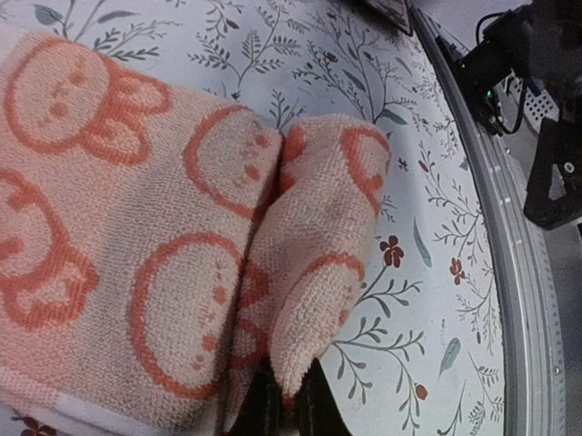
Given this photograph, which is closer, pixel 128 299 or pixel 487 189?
pixel 128 299

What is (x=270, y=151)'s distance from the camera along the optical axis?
0.442 ft

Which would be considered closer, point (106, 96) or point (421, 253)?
point (106, 96)

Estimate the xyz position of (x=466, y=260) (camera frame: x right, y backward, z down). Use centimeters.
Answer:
(12.5, -19.3, 3.3)

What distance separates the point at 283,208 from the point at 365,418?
0.099 meters

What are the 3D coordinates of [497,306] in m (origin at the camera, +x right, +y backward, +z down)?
(0.161, -0.194, 0.072)

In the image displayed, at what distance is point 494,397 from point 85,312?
23.8cm

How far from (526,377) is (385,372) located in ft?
0.585

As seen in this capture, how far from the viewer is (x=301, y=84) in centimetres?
18.4

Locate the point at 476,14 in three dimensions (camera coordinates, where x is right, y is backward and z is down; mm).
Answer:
(389, -471, -412)

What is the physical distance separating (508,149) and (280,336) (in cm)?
43.4

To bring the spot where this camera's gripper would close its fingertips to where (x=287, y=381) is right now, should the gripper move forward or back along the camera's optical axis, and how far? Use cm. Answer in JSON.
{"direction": "back", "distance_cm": 2.0}

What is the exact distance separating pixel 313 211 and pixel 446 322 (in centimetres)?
12.1

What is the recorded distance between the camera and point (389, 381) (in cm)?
12.6

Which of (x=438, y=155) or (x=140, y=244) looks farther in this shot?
(x=438, y=155)

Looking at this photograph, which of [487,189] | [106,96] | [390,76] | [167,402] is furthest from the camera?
[487,189]

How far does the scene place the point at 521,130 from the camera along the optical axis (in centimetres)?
47.2

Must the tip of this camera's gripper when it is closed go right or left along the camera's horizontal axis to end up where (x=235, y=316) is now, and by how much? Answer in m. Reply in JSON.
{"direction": "left", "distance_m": 0.018}

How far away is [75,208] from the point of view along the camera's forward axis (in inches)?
3.35

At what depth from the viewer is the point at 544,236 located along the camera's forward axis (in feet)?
1.004

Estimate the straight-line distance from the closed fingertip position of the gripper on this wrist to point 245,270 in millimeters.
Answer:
37

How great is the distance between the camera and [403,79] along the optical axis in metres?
0.264

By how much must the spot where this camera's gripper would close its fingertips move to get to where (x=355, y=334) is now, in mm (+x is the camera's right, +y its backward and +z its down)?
(29, -35, 2)

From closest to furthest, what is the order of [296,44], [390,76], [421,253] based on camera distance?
1. [421,253]
2. [296,44]
3. [390,76]

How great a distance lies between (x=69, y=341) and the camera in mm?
70

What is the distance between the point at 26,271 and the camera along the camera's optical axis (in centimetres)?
7.1

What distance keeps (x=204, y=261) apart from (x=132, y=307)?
2.8 centimetres
